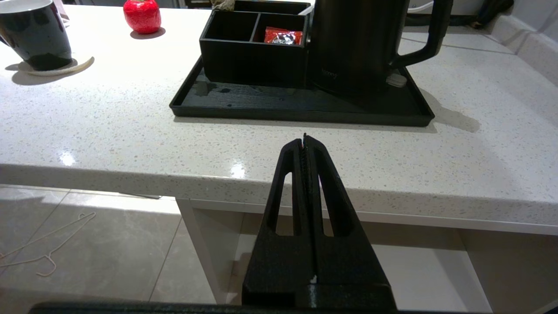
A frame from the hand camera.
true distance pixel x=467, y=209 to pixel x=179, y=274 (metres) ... 1.045
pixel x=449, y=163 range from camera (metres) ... 0.330
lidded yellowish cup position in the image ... no lidded yellowish cup in view
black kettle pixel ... x=353, y=43
